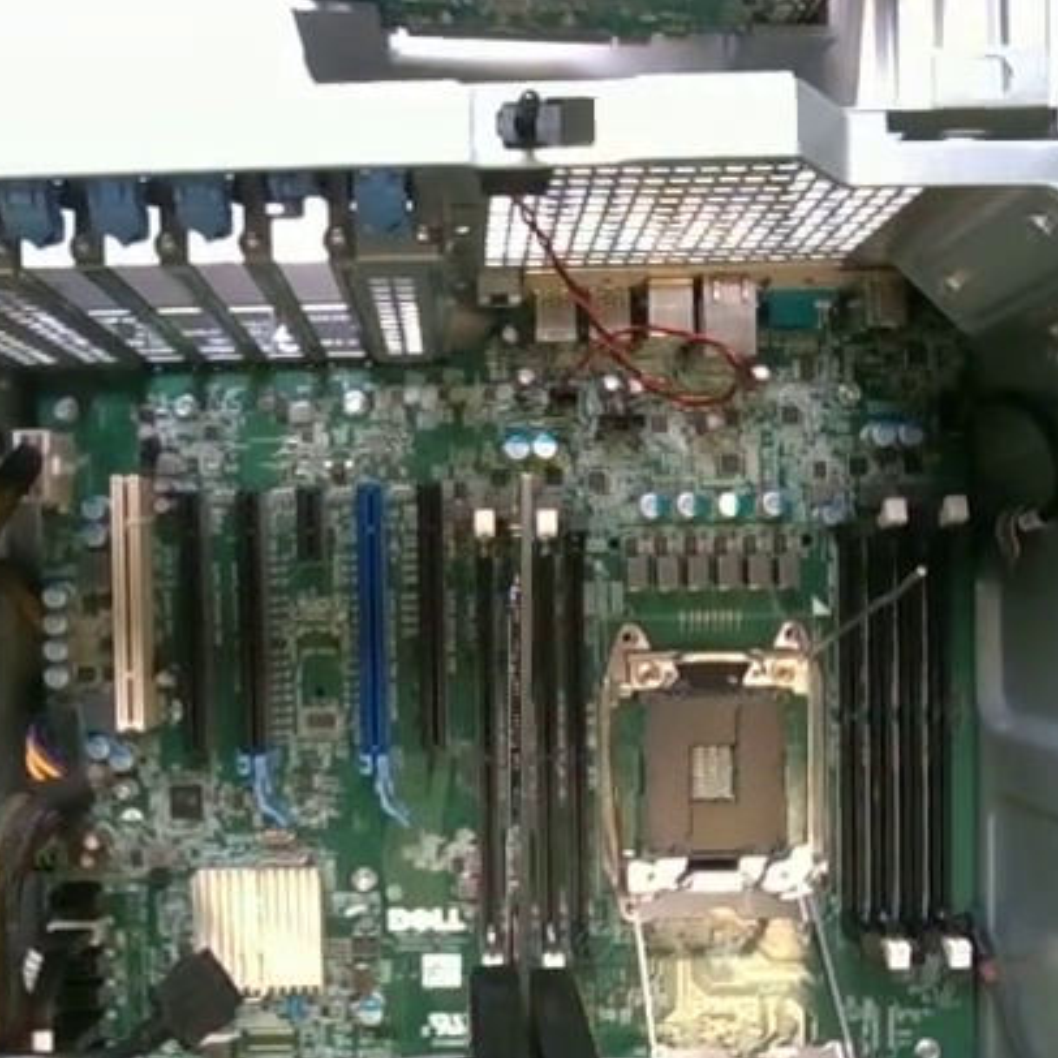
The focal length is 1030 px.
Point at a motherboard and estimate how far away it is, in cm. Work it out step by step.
Pixel: (400, 741)
Edges: (78, 729), (966, 700)
Size in the image = sqrt((966 - 78)**2 + (729 - 700)**2) = 888 px
Physical size ~ 30.8 cm
Distance = focal length * physical size / size in the image = 1030 * 30.8 / 888 = 35.7 cm
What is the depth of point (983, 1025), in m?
0.354
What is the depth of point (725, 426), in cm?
35.5
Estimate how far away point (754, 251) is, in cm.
31.0
